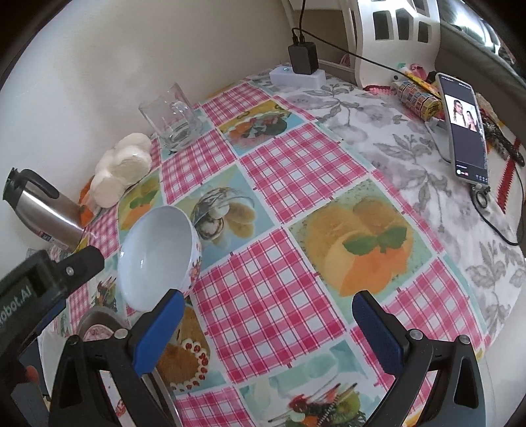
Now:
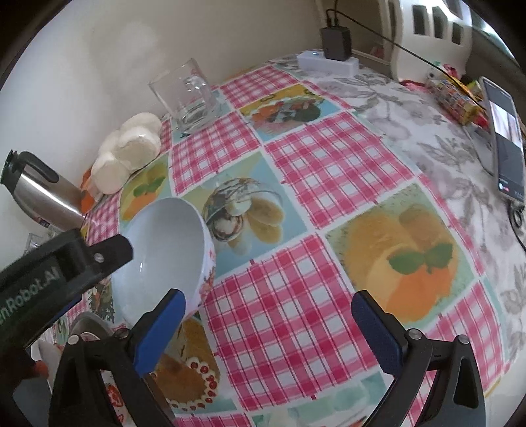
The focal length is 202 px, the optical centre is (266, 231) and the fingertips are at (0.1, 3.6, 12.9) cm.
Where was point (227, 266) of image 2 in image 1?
[212, 259]
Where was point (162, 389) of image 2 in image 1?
[163, 373]
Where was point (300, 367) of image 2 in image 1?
[275, 338]
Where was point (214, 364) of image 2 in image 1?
[204, 343]
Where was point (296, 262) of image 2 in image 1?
[266, 251]
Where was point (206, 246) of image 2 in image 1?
[194, 241]
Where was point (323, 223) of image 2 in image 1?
[287, 219]
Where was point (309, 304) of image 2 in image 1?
[278, 284]
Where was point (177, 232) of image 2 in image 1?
[170, 233]
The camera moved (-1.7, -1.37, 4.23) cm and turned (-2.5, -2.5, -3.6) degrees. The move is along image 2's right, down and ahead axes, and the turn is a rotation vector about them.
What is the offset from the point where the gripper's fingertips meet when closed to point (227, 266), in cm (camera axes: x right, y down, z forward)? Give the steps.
Same point in image 1: (212, 259)
Lens distortion: small
Without the rotation = (212, 259) rotated by (2.5, 2.5, 3.6) degrees = (220, 247)
Shift in y = 247 − 266 = -19 px
Pixels from centre = 247 − 231 = 16 px
Depth = (focal length × move down − pixels from centre × move ahead) ÷ shift = (202 × (-1.37) − 16 × 4.23) ÷ (-19) = (-276.74 − 67.68) ÷ (-19) = -344.42 ÷ (-19) = 18.1 cm
Right of the camera = (x − centre x) × depth ÷ focal length = (227 − 266) × 18.1 ÷ 202 = -3.5 cm
Down from the camera = (y − centre y) × depth ÷ focal length = (266 − 231) × 18.1 ÷ 202 = 3.1 cm
From the fingertips = (right, down, depth) − fingertips = (-3.5, 3.1, 18.1) − (0.1, 3.6, 12.9) = (-3.6, -0.5, 5.2) cm
Between the fingers? no
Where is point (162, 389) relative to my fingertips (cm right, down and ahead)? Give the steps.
Same point in image 1: (163, 373)
Lens distortion: too large to triangulate
Depth ≈ 14.6 cm
Right of the camera ≈ -11.3 cm
Down from the camera ≈ 17.1 cm
From the fingertips = (right, down, depth) − fingertips = (-11.3, 17.1, 14.6) − (0.1, 3.6, 12.9) = (-11.4, 13.5, 1.7) cm
Between the fingers? no
